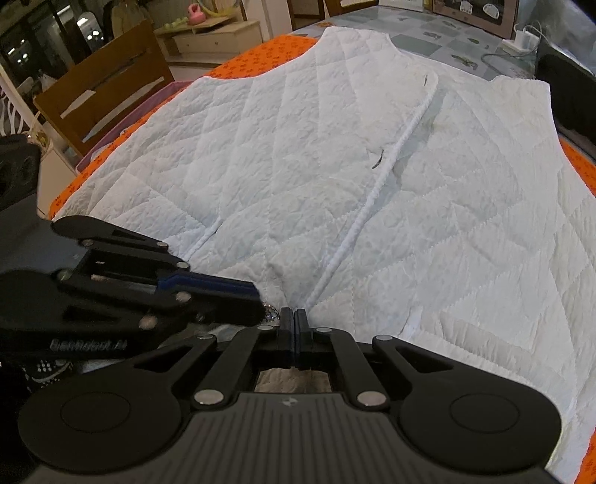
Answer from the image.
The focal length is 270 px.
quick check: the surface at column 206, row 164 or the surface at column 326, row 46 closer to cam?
the surface at column 206, row 164
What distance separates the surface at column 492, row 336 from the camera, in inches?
about 4.7 in
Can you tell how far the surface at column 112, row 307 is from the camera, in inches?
about 3.8 in
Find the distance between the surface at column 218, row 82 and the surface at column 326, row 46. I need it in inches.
about 6.6 in
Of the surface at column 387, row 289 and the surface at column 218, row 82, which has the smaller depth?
the surface at column 387, row 289
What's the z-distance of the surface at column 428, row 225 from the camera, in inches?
about 6.8 in
